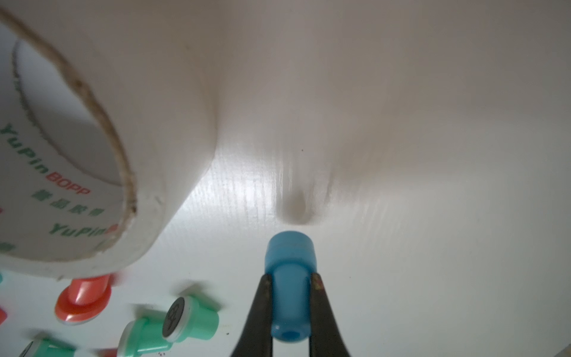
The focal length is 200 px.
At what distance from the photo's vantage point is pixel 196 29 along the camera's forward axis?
0.078 metres

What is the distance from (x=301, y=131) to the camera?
9.9cm

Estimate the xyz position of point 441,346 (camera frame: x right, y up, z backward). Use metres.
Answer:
(0.154, -0.163, -0.203)

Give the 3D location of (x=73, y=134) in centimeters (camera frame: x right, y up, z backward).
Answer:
(-10.2, 1.8, -9.3)

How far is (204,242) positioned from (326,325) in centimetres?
9.5

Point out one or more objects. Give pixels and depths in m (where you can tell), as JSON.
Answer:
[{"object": "bench", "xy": [417, 185], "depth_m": 0.115}, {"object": "tape roll", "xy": [160, 108]}, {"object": "blue stamp", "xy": [289, 258], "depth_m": 0.091}]

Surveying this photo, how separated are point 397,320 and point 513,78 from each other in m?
0.185

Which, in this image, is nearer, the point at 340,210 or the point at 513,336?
the point at 340,210

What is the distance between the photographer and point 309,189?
114 mm

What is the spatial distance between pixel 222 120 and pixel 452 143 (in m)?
0.118

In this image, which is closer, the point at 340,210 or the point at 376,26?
the point at 376,26

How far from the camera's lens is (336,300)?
0.533 ft

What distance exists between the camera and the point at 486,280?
0.515ft

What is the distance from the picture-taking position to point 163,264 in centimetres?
13.9

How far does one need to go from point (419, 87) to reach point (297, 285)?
0.099m

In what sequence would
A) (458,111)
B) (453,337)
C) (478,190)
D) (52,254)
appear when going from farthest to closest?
1. (453,337)
2. (478,190)
3. (458,111)
4. (52,254)

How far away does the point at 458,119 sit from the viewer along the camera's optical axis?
0.099m

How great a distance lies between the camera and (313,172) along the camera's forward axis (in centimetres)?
11.0
